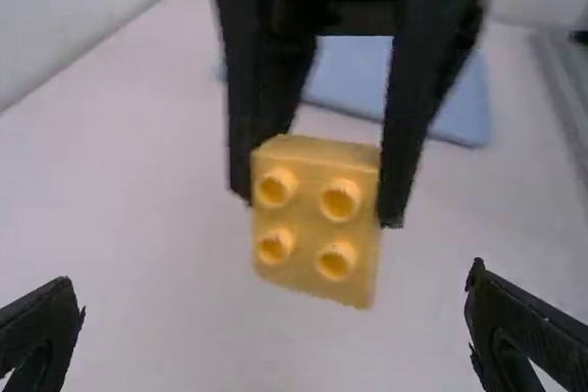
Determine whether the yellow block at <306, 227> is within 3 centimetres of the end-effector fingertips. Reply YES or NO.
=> YES
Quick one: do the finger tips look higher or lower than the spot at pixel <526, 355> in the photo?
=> higher
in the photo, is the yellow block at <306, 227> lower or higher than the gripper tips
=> higher
